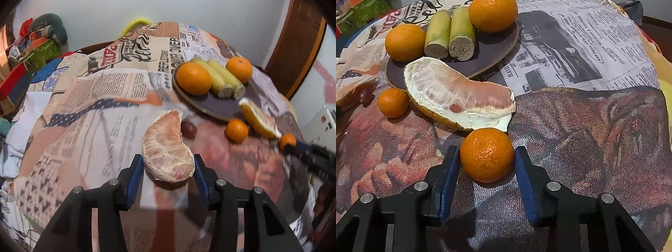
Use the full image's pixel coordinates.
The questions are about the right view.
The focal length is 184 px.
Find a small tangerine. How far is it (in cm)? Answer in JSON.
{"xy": [487, 155], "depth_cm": 10.9}
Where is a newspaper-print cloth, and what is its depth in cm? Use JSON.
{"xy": [579, 35], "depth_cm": 21.8}
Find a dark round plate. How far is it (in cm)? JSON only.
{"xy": [493, 53], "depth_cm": 21.1}
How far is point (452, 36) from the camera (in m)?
0.212
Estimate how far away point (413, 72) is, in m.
0.167
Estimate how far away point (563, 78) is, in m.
0.171
